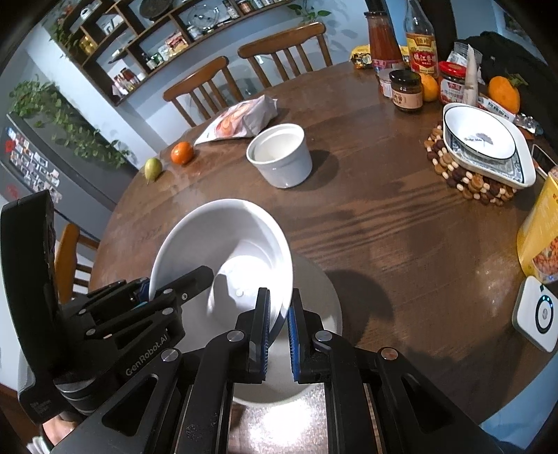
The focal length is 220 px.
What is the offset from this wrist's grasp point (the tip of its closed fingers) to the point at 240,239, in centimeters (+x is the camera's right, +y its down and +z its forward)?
(-3.0, -3.6, 4.2)

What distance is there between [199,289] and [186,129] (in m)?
1.589

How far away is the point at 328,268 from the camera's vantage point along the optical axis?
0.227 m

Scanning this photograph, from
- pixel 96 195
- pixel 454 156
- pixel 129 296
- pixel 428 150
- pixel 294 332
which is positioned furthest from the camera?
pixel 96 195

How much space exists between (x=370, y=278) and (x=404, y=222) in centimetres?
7.7

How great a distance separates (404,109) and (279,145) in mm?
239

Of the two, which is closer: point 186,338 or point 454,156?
point 186,338

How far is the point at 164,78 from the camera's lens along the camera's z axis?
0.967 meters

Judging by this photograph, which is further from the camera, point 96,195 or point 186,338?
point 96,195

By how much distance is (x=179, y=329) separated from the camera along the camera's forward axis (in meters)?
0.101

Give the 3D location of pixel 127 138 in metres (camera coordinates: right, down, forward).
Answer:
(-1.051, -0.698, 1.113)

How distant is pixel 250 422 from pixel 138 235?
45.3 centimetres

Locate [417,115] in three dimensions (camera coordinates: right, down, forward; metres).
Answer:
(0.252, -0.219, 0.276)

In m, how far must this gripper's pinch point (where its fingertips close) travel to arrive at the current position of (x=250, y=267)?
0.048

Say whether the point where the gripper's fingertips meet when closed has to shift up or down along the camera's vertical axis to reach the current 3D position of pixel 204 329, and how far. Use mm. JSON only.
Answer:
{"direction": "down", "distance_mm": 39}

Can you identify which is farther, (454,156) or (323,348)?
(454,156)

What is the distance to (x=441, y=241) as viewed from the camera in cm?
18.4

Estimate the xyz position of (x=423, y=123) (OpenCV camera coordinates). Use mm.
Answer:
(249, -195, 265)

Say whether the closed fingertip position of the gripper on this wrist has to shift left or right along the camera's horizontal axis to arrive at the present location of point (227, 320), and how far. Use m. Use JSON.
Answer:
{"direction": "left", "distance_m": 0.042}

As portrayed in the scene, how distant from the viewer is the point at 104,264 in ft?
1.553

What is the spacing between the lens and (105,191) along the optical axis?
3.489ft

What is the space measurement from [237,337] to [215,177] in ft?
1.241

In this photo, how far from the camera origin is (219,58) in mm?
827

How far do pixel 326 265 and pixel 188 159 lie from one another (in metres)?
0.441

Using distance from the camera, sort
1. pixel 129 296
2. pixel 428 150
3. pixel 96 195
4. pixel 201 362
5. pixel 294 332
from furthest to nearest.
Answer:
pixel 96 195
pixel 428 150
pixel 129 296
pixel 294 332
pixel 201 362

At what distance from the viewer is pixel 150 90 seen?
1.008 meters

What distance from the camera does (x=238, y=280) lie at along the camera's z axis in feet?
0.560
